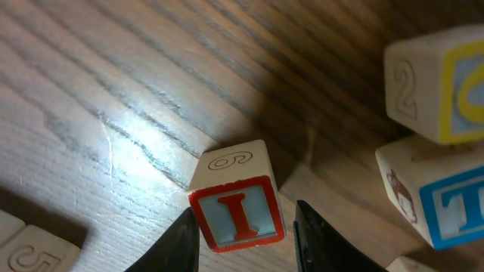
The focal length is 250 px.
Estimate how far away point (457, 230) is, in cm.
8.6
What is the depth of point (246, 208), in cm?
8.6
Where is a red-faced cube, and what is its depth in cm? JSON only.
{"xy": [232, 196], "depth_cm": 8.4}
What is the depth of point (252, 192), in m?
0.084
